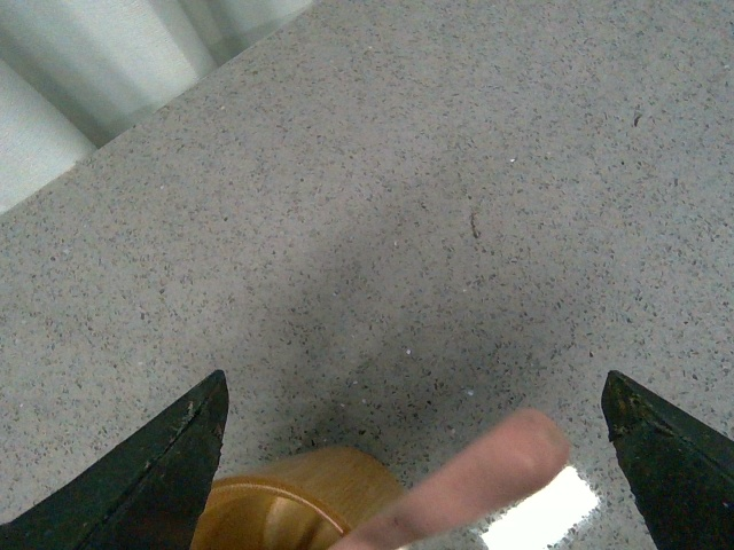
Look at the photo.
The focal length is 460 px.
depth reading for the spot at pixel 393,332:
26.9 cm
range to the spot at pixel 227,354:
27.6 cm
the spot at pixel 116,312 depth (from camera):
29.3 cm
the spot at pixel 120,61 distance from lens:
32.5 cm
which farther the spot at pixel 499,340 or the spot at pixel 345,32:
the spot at pixel 345,32
